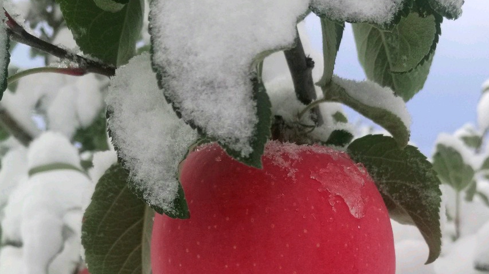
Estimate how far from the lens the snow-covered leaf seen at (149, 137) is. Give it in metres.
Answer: 0.237 metres.
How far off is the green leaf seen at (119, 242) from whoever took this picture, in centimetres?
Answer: 31.1 centimetres.
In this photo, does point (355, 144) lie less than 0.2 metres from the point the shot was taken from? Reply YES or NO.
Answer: NO.
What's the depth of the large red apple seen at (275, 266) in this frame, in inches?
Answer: 10.7 inches.
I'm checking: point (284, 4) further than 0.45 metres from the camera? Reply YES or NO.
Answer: NO.
